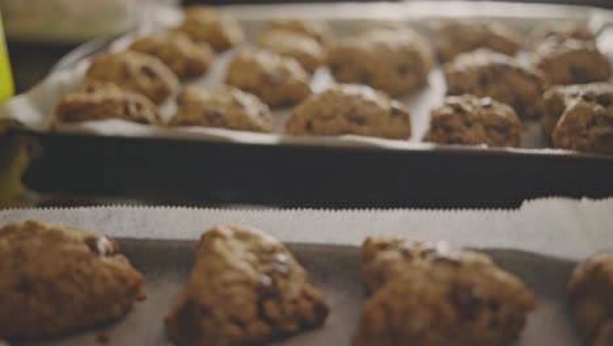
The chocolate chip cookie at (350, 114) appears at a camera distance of 63 cm.
